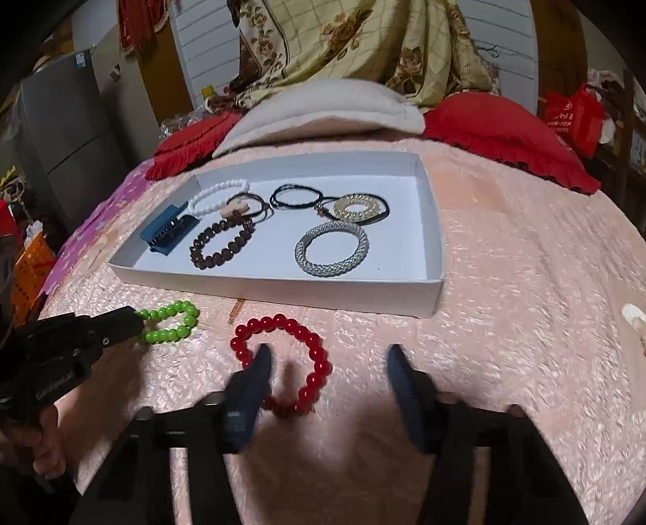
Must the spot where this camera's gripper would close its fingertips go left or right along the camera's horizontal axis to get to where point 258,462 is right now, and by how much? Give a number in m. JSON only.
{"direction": "left", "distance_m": 0.036}

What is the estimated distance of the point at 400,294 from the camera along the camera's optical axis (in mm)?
136

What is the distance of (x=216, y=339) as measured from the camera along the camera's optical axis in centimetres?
16.1

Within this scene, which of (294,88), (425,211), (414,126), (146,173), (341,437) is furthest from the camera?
(146,173)

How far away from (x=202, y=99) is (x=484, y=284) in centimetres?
149.1

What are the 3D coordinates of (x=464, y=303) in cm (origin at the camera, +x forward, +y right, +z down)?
(14.8, 9.3, 1.1)

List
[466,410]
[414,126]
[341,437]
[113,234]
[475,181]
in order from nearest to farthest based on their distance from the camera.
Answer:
[466,410]
[341,437]
[475,181]
[414,126]
[113,234]

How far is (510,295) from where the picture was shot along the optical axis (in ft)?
0.468

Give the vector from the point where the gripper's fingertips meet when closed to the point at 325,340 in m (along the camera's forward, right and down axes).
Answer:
(0.020, -0.001, -0.004)

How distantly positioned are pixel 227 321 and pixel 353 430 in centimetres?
11.4

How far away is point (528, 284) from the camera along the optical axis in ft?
0.472

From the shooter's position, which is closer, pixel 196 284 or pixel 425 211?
pixel 196 284

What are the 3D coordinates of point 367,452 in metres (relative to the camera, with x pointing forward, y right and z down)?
(0.102, 0.021, 0.081)

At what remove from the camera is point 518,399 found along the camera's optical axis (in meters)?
0.098

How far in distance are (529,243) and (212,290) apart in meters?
0.280

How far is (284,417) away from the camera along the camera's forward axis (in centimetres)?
12.1

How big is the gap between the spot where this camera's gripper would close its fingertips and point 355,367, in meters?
0.019

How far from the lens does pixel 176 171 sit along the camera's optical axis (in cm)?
46.4

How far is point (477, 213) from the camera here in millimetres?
204

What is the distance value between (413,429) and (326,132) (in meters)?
0.473

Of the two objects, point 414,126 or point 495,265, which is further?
point 414,126

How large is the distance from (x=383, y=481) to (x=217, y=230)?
26.0 centimetres

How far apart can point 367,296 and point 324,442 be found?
8.4 cm

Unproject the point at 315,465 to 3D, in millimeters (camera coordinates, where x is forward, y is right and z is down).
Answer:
(101, -5, 88)

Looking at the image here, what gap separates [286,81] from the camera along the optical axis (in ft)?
2.387

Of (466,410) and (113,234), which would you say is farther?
(113,234)

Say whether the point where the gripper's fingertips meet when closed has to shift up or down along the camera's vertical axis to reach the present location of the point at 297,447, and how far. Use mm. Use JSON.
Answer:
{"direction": "down", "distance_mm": 45}
